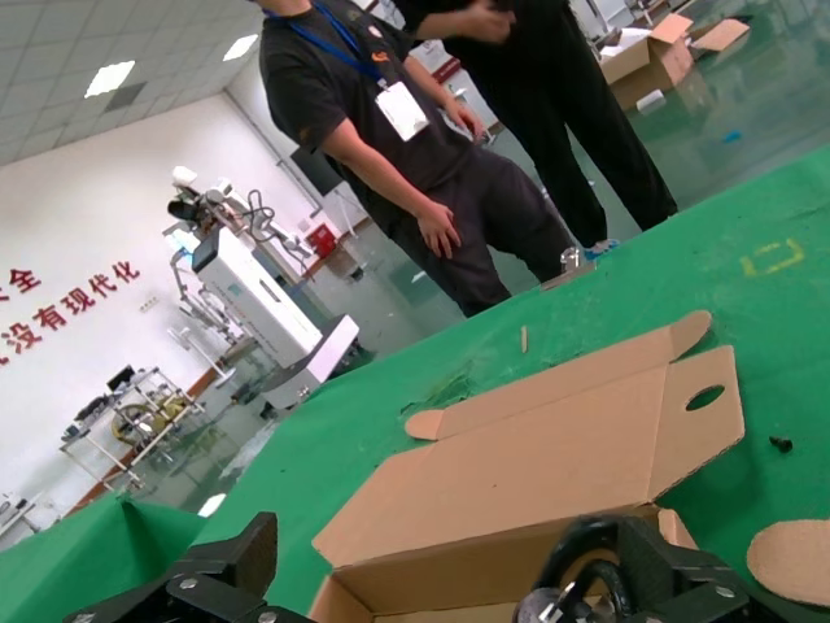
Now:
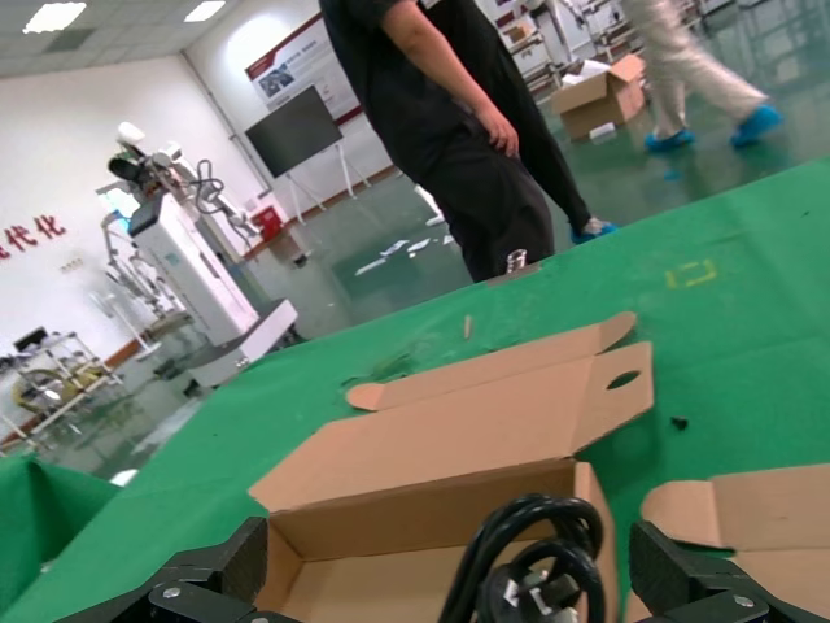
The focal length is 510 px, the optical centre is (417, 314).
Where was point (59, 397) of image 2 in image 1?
[151, 429]
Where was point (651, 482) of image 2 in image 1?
[755, 523]
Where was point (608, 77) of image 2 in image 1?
[650, 41]
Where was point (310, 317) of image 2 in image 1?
[372, 329]
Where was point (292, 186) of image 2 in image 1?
[341, 201]
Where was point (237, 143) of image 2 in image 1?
[285, 168]
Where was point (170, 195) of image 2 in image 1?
[226, 228]
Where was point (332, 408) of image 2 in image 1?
[393, 438]
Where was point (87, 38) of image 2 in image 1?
[139, 92]
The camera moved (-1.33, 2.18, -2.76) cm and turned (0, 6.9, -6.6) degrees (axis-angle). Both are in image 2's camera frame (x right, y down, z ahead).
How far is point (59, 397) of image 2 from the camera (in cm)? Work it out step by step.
Same point in image 1: (151, 429)
Lens distortion: small
With the camera's turn undone = (151, 429) rotated by (0, -6.9, 6.6) degrees = (55, 400)
Shift in x = 55 - 59 = -4 px, too small to triangulate
Estimated depth ≈ 485.5 cm
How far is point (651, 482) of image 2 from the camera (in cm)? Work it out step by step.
Same point in image 1: (755, 523)
Lens distortion: small
With the camera's turn undone = (755, 523) rotated by (0, -6.9, 6.6) degrees = (649, 541)
Shift in y = 541 - 482 = 59 px
Pixels from centre = 541 - 314 = 227 px
Depth = (focal length * move down - pixels from centre * move ahead) / shift = (510 * 2.18 - 227 * (-2.76)) / 59 = (1111.8 - (-626.52)) / 59 = 1738.32 / 59 = 29.5 cm
